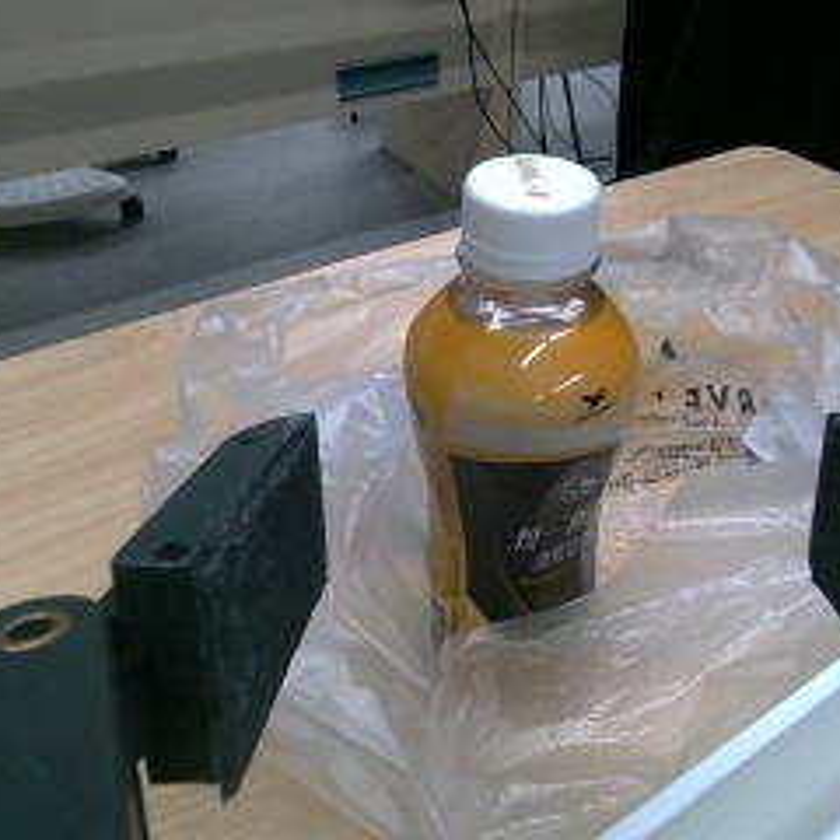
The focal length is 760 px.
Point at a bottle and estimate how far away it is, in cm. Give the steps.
Pixel: (523, 351)
Edges: (412, 407), (634, 384)
Apparent size = sqrt((634 - 412)^2 + (407 - 384)^2) = 223 px
Real size ≈ 5.2 cm
Depth = focal length * real size / apparent size = 760 * 5.2 / 223 = 17.7 cm
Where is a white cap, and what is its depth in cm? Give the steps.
Pixel: (530, 229)
Edges: (463, 217), (596, 217)
Apparent size = 596 - 463 = 133 px
Real size ≈ 2.7 cm
Depth = focal length * real size / apparent size = 760 * 2.7 / 133 = 15.4 cm
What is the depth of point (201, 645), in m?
0.067
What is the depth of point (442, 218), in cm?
180.4
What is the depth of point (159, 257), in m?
1.637
